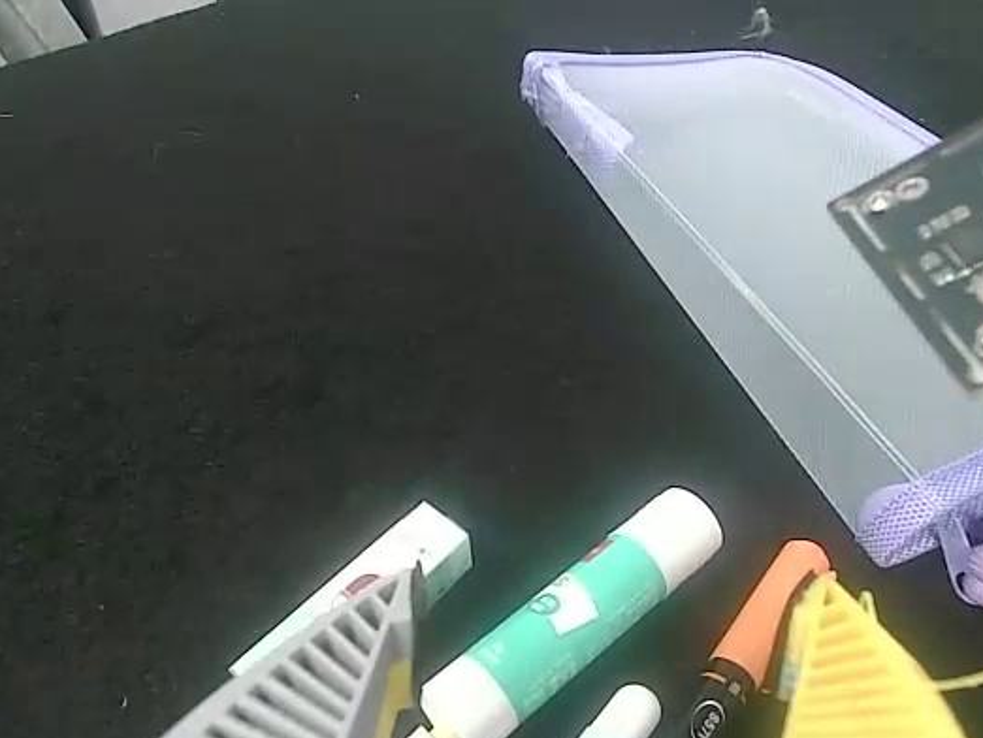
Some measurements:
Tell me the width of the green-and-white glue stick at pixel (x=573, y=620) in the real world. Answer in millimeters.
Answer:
About 19 millimeters across.
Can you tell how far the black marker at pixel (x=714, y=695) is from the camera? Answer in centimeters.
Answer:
About 19 centimeters.
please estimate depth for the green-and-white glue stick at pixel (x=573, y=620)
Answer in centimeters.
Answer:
The depth is 20 centimeters.
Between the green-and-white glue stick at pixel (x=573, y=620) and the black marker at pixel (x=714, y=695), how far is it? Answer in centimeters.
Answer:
That's roughly 4 centimeters.
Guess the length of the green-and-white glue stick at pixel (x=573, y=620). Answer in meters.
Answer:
0.09 meters, roughly.
